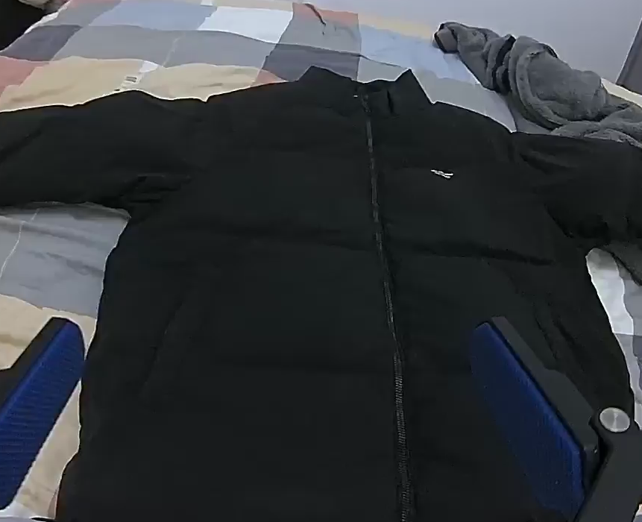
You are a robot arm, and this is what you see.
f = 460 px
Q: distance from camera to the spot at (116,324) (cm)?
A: 39.4 cm
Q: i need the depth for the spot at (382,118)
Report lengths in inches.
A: 26.1 in
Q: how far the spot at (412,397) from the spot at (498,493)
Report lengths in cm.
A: 11.6 cm
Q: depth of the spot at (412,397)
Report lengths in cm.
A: 37.8 cm
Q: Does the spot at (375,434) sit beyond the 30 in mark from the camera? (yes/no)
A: no
